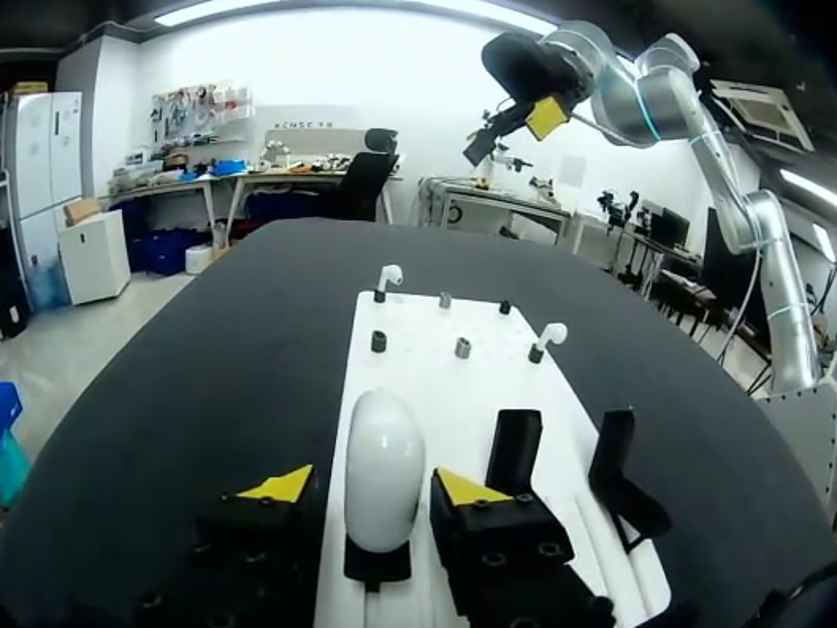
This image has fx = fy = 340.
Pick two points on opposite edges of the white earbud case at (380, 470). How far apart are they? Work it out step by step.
True size ≈ 2.2 cm
Edge pixels: (345, 469), (423, 472)
Size in pixels = √((423 - 345)² + (472 - 469)²) = 78 px
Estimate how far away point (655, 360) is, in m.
0.277
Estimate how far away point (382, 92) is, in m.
2.311
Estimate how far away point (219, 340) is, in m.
0.243
